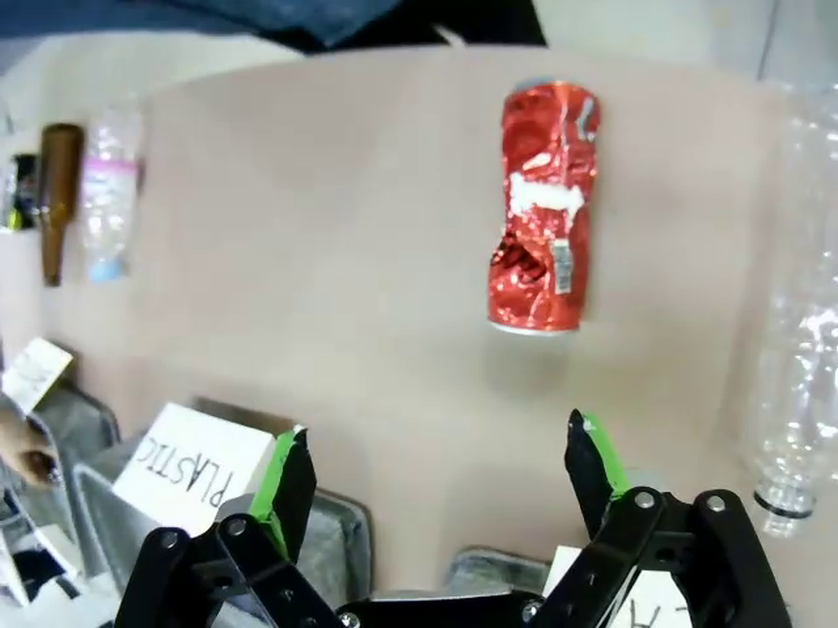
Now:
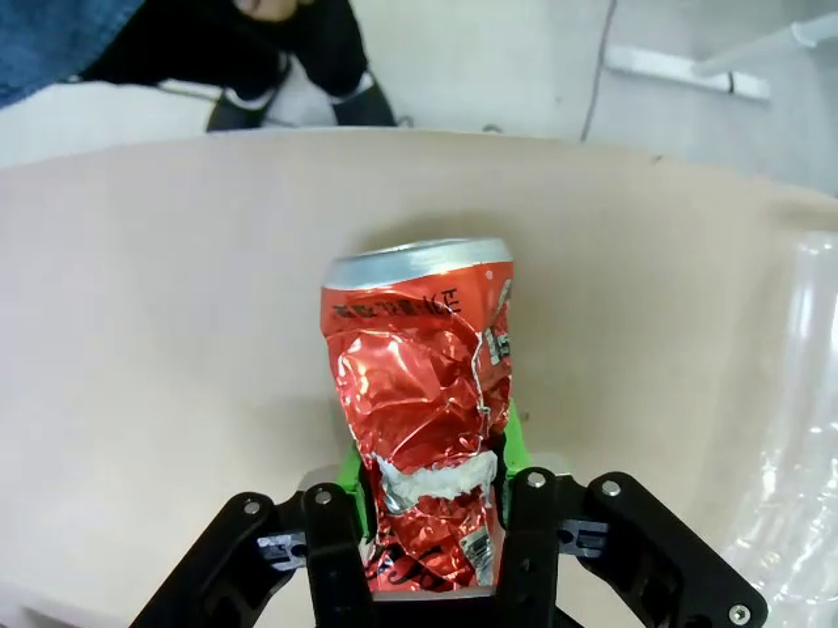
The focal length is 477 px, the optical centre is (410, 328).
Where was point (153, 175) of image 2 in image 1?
[439, 75]
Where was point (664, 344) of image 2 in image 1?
[709, 174]
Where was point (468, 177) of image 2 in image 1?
[599, 83]
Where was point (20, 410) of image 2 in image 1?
[306, 216]
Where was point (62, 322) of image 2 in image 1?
[362, 154]
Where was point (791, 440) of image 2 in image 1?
[808, 253]
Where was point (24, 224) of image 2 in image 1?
[344, 99]
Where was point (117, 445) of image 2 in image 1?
[382, 227]
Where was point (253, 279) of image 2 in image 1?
[489, 127]
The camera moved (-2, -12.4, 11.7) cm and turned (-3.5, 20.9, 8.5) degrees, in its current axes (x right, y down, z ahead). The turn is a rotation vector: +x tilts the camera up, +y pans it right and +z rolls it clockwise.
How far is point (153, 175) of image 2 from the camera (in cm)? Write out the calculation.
In image 1: (439, 75)
Lens distortion: too large to triangulate
Depth by eye ≈ 13.9 cm
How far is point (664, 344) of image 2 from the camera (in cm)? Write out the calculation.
In image 1: (709, 174)
Lens distortion: too large to triangulate
Depth by eye ≈ 14.2 cm
